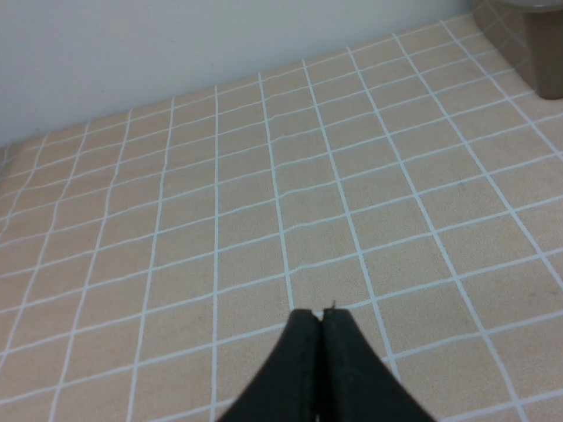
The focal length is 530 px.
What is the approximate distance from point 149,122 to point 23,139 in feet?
0.52

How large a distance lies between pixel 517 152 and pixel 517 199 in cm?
4.8

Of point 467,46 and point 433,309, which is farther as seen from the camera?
point 467,46

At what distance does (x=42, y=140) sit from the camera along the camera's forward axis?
1.933 ft

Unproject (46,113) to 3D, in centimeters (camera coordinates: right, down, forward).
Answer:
(-25.3, -10.4, 58.8)

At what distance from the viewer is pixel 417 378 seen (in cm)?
25.5

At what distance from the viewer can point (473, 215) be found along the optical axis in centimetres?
32.4

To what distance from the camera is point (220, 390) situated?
0.28 metres

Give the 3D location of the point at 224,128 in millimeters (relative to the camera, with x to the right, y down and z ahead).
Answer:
(-52, -77, 498)

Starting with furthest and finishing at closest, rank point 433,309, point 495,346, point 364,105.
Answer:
point 364,105, point 433,309, point 495,346

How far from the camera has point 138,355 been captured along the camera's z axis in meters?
0.32

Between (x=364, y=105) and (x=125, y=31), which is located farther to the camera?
(x=125, y=31)

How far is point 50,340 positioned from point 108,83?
1.021ft

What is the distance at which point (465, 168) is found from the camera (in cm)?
35.9

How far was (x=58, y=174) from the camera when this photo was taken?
522 millimetres

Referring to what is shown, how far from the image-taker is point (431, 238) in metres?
0.32

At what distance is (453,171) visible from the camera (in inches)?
14.19

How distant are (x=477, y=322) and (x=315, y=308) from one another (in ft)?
0.29

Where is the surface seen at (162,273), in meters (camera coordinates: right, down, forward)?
(-0.082, 0.043, 0.370)

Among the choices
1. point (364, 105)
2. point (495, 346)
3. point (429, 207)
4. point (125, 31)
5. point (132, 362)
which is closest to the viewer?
point (495, 346)

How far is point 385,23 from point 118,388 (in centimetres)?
43.2

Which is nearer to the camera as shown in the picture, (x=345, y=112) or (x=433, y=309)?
(x=433, y=309)

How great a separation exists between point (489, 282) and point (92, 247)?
29.1 cm
